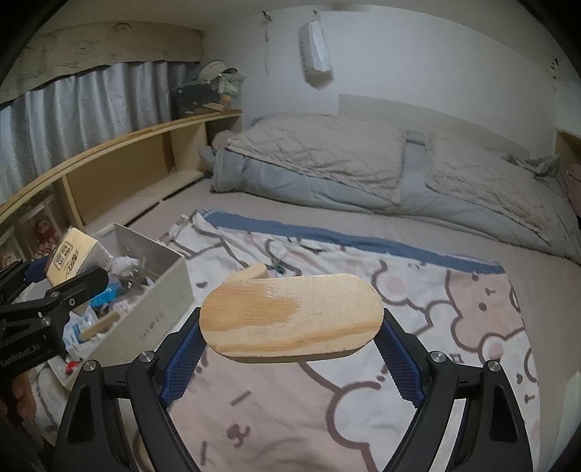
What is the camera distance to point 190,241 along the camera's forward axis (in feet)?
1.811

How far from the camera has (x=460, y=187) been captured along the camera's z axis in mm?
629

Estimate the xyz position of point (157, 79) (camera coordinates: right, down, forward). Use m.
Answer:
(-0.715, -0.900, 0.761)

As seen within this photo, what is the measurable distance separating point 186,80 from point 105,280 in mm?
1459

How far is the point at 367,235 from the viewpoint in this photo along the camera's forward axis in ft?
2.061

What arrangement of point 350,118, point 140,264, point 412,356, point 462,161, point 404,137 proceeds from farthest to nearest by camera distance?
point 350,118 → point 404,137 → point 462,161 → point 140,264 → point 412,356

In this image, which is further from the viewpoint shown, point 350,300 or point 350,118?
point 350,118

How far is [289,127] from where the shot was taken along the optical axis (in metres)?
0.832

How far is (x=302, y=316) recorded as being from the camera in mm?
94

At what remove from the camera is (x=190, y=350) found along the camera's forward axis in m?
0.084

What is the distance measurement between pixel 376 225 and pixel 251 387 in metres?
0.583

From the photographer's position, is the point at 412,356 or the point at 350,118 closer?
the point at 412,356

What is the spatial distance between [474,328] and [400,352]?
1.372 ft

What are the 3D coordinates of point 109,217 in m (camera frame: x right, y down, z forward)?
(-0.711, -0.127, 0.651)

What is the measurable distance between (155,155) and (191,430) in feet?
3.799

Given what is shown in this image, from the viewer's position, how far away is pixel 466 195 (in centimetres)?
62.3

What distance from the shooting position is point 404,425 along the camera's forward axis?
8.15 inches

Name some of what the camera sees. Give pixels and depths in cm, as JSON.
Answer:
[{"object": "smooth oval wooden board", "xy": [291, 316], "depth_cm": 9.4}]
